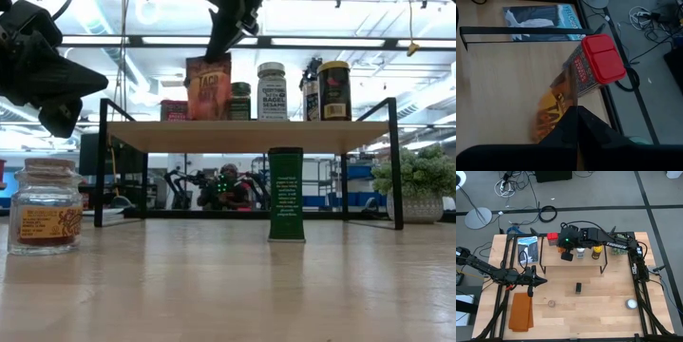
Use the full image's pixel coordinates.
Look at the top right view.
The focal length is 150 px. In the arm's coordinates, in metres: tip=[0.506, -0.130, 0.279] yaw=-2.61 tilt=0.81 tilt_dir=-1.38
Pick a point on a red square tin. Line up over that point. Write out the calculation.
Red square tin: pixel (601, 60)
Spot straight below the gripper: (542, 130)
Error right in the image ≈ 0.054 m
Error up in the image ≈ 0.077 m
Image right, in the arm's axes = (cos(yaw), sin(yaw)) = (cos(-2.61), sin(-2.61)) = (-0.862, -0.507)
Image up, in the arm's axes = (-sin(yaw), cos(yaw)) = (0.507, -0.862)
Move = error right × image right + error up × image up = 0.054 × (-0.862, -0.507) + 0.077 × (0.507, -0.862) = (-0.008, -0.094) m
Target = tip + move = (0.506, -0.130) + (-0.008, -0.094) = (0.498, -0.224) m
Distance to move = √((-0.008)² + (-0.094)²) = 0.094 m
Already lined up (within 0.02 m)? 0.094 ≥ 0.02, so no
